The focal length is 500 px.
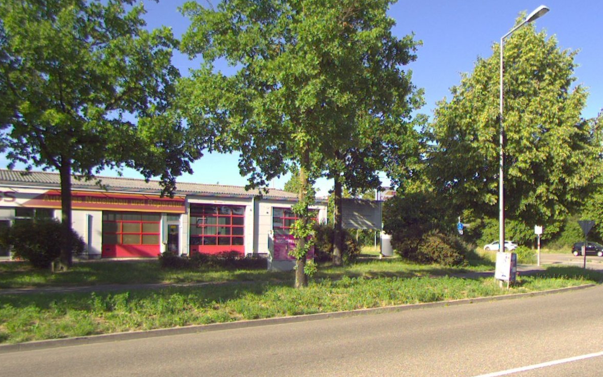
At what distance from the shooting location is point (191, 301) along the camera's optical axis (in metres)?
10.8

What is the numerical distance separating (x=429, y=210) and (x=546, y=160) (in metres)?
15.8

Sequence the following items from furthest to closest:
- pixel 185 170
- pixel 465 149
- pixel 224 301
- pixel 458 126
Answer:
pixel 185 170 > pixel 458 126 > pixel 465 149 > pixel 224 301

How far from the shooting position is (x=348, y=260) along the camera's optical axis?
2474 centimetres

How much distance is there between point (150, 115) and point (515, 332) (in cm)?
1530

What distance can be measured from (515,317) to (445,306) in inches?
88.8

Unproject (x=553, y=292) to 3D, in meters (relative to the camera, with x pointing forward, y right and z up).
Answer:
(15.30, 7.93, -3.13)

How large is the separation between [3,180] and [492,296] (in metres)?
25.1

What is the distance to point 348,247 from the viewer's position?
2475 cm

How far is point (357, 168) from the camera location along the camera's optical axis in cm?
2411

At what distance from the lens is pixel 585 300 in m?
12.9

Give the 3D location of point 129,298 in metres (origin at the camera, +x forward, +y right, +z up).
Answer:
(11.12, -3.83, -2.38)

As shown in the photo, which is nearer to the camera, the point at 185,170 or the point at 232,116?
the point at 232,116

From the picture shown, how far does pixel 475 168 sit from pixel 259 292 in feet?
30.3

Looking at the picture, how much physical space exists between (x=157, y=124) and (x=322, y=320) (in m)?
9.45

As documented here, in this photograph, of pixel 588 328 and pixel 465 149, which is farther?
pixel 465 149

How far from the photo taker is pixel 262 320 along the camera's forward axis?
10249 mm

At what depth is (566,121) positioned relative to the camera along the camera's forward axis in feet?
55.9

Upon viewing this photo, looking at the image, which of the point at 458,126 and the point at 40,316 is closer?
the point at 40,316

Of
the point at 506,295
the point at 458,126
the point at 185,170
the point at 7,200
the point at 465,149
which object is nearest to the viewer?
the point at 506,295

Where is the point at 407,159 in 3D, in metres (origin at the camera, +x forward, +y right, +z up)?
(22.31, 4.75, 1.21)

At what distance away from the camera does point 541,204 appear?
58.5 feet

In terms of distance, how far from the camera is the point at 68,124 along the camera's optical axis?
55.8 ft
